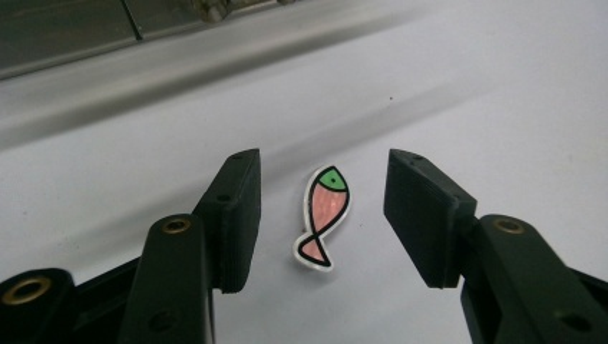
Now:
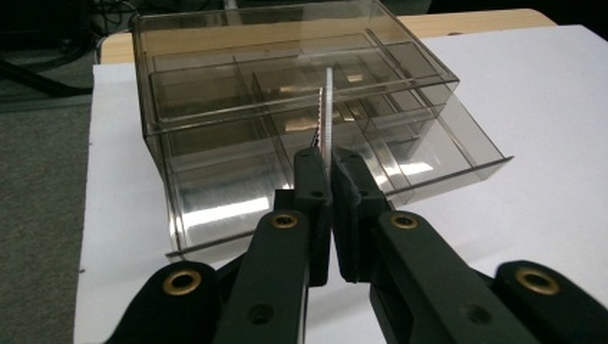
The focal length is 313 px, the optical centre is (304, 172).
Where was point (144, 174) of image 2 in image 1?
out of view
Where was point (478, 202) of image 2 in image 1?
[452, 36]
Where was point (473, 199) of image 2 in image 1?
[446, 33]
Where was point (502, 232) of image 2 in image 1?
[485, 72]
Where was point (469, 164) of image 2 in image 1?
out of view
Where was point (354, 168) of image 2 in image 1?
on the gripper
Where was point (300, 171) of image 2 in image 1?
on the gripper
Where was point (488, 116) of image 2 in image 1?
out of view
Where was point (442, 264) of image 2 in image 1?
on the gripper
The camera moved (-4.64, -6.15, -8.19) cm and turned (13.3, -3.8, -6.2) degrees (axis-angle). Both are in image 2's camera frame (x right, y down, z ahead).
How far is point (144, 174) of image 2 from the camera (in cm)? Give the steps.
Same point in image 1: out of view, so can't triangulate
Depth by eye ≈ 28.2 cm
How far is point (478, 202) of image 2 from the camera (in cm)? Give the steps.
Same point in image 1: (452, 36)
Lens distortion: small
With the camera's turn undone = (452, 36) rotated by (-13.3, 3.8, 6.2) degrees = (477, 129)
Parallax in y = 129 - 202 = -73 px
Pixels from centre = 129 - 172 = -43 px
Depth = (focal length × move down - pixels from centre × move ahead) / parallax = (313 × (-6.15) - (-43) × (-8.19)) / (-73) = (-1924.95 - 352.17) / (-73) = -2277.12 / (-73) = 31.2 cm
